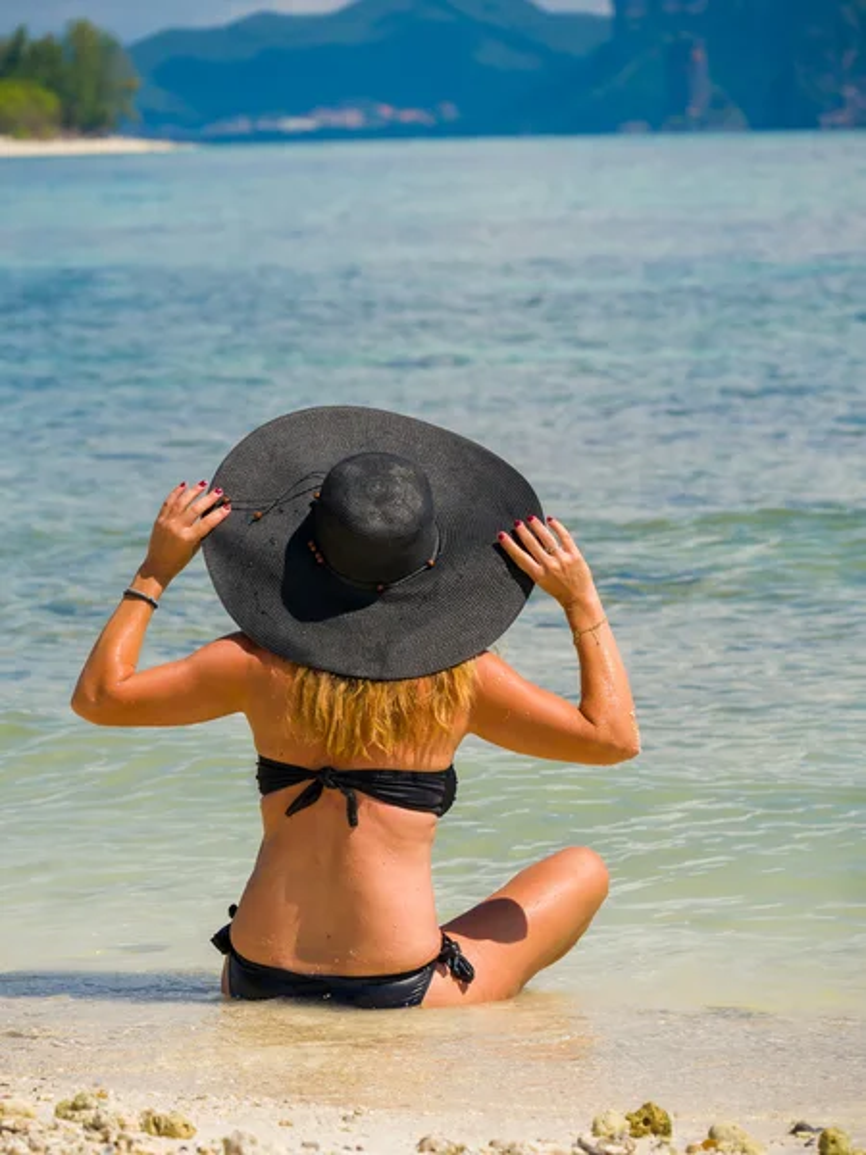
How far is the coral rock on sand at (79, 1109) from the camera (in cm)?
521.9
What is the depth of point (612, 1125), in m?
5.196
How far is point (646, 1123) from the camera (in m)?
5.229
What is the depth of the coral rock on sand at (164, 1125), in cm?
504.0
